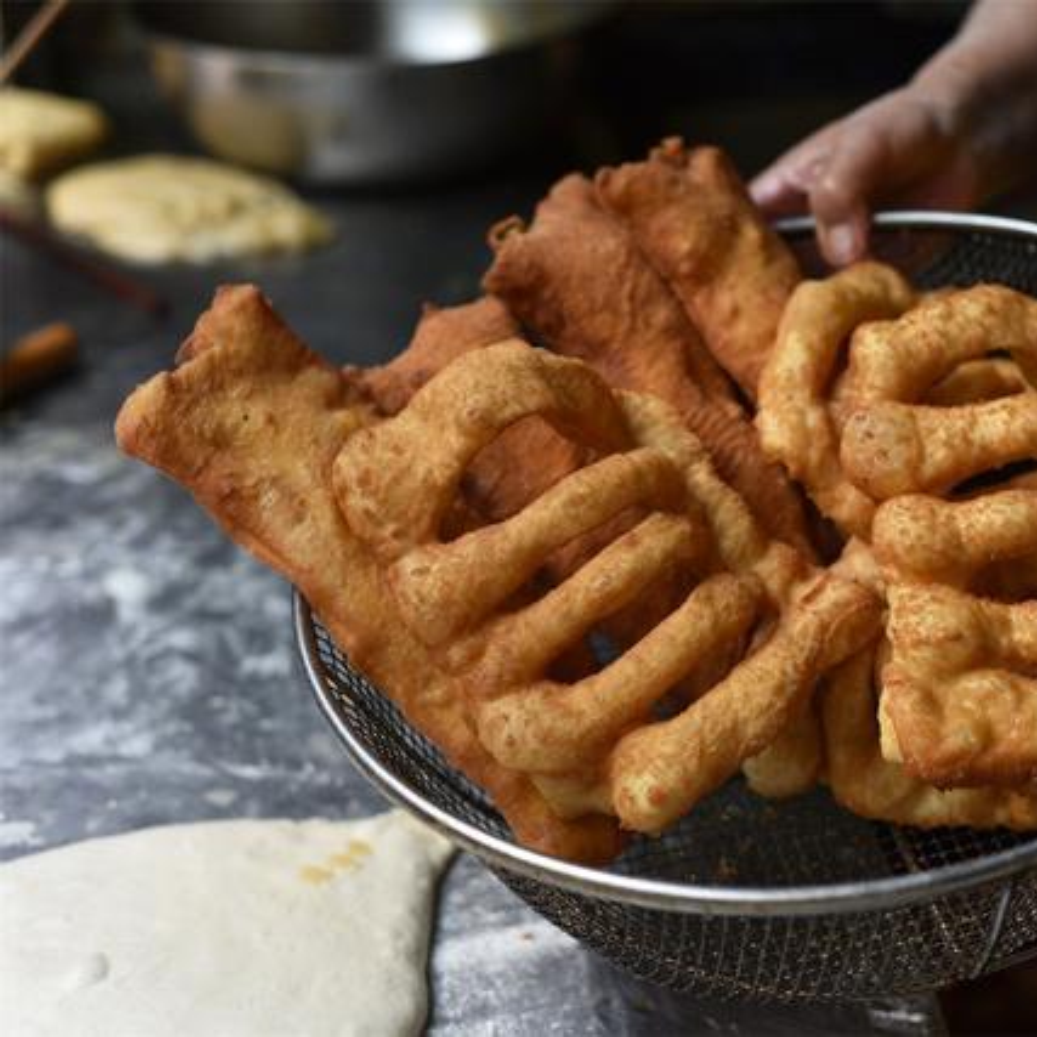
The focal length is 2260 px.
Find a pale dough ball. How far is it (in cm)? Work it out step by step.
Position in the image: (183, 210)
Opposite edges: (49, 197), (329, 227)
Span in the image = √((329 - 49)² + (227 - 197)²) = 282 px
True span ≈ 18.7 cm
Distance = focal length × true span / span in the image = 2260 × 18.7 / 282 = 149.9 cm
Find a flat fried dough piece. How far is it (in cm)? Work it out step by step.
Position in the image: (299, 530)
Opposite edges: (188, 341), (557, 856)
Span in the image = √((557 - 188)² + (856 - 341)²) = 634 px
True span ≈ 23.4 cm
Distance = focal length × true span / span in the image = 2260 × 23.4 / 634 = 83.4 cm
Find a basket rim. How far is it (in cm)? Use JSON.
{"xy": [948, 873], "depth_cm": 74.4}
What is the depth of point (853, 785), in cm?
85.0
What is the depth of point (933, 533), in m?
0.825
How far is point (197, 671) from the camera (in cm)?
107.8
